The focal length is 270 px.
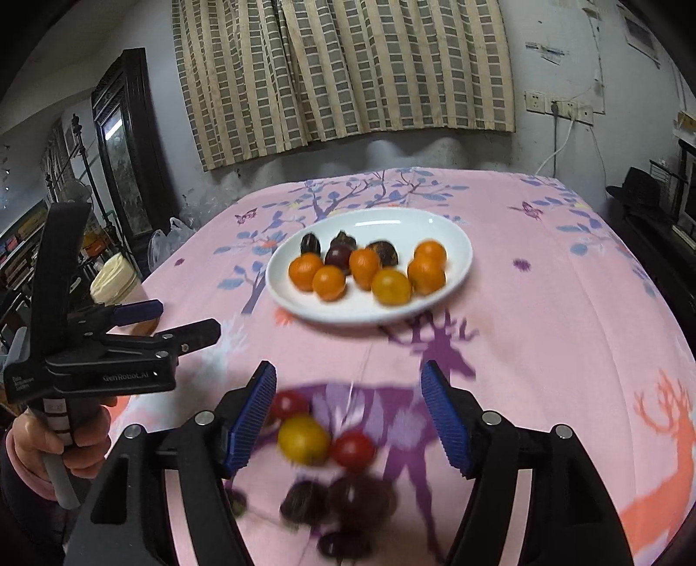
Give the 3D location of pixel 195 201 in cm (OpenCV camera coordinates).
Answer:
(-95.6, -58.7, 138.2)

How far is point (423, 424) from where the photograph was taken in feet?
0.580

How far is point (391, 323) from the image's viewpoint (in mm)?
264

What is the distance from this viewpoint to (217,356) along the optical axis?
0.889ft

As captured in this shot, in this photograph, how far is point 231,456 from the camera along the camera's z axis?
0.064m

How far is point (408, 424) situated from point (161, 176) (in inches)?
68.17

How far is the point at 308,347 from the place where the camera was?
0.259 metres

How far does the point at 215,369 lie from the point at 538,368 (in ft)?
1.040

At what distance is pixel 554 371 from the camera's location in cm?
17.4

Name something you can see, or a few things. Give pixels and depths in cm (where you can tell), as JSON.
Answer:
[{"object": "capped jar", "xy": [113, 279]}, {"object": "white plate", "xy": [435, 221], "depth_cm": 36.2}]

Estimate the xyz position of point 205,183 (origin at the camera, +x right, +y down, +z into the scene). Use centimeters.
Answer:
(-82.5, -64.8, 127.9)

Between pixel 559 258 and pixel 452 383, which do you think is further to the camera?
pixel 559 258

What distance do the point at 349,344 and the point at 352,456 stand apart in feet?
0.381

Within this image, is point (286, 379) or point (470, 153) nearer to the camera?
point (286, 379)

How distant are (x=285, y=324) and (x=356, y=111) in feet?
2.886

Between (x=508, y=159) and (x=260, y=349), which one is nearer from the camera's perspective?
(x=260, y=349)

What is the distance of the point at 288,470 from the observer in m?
0.167

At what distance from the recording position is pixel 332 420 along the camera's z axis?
19.5 cm
